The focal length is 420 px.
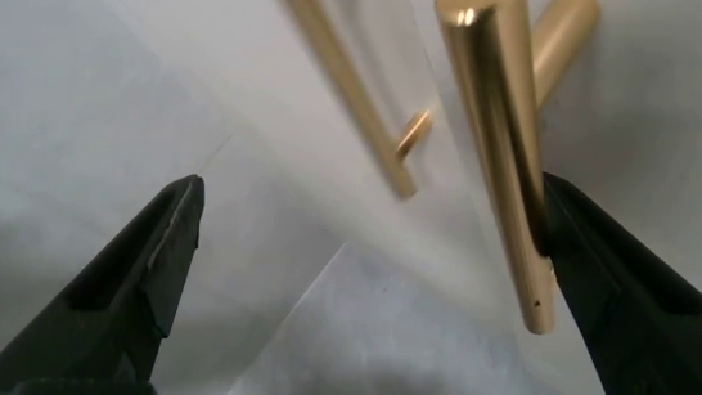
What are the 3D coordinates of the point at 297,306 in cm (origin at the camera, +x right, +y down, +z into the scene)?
(-10.2, 21.1, 81.3)

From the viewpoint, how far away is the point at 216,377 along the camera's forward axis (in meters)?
0.734

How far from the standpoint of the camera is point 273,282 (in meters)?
0.736

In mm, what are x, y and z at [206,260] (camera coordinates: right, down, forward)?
(-217, 95, 628)

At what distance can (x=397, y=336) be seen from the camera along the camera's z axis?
0.748m

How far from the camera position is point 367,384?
72.7 cm

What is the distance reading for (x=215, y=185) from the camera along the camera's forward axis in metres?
0.593

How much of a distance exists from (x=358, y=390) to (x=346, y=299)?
0.540 ft

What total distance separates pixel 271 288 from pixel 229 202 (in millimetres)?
204

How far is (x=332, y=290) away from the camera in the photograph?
0.835 m

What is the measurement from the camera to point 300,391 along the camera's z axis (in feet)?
2.483

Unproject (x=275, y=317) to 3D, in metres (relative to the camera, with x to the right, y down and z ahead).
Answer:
(-0.137, 0.219, 0.771)

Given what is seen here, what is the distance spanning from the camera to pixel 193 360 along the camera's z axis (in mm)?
688

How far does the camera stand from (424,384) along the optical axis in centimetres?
69.5
